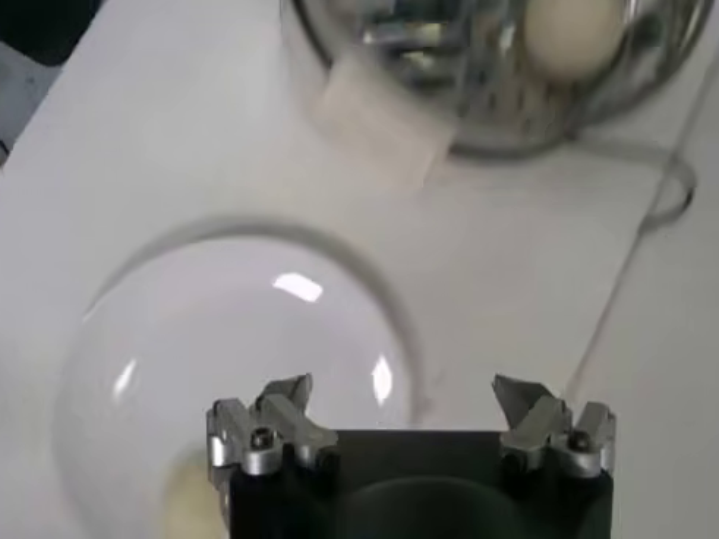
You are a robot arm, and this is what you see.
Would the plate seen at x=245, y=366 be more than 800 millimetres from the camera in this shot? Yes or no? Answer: No
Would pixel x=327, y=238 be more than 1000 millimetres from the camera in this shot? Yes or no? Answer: No
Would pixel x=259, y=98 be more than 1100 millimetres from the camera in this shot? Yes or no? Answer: No
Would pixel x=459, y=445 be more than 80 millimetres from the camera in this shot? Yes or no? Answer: Yes
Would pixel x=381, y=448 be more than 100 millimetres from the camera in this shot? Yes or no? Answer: Yes
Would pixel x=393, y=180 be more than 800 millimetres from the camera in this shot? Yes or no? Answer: No
